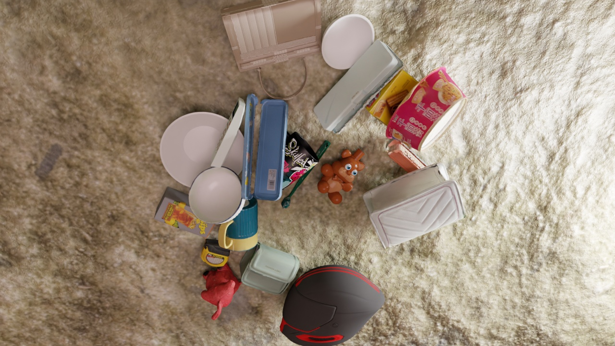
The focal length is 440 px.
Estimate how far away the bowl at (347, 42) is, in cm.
85.1
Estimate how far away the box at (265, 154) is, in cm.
87.3
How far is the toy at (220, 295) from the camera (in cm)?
105.5
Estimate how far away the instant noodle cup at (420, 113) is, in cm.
88.2
